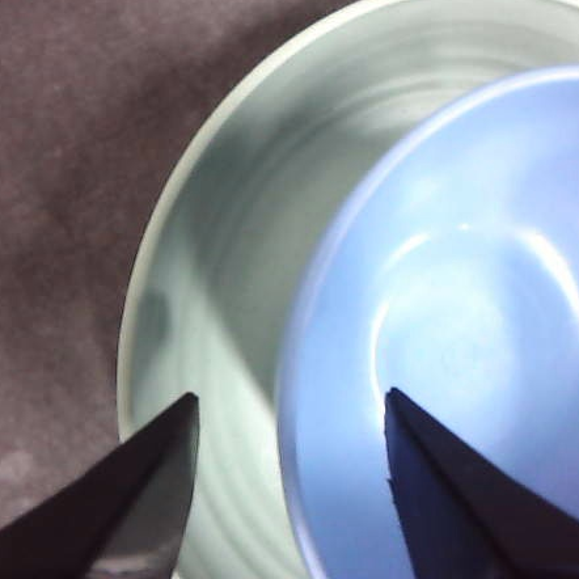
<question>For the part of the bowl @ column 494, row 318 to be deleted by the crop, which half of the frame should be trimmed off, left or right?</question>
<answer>right</answer>
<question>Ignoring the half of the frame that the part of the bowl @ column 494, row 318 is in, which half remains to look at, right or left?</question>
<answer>left</answer>
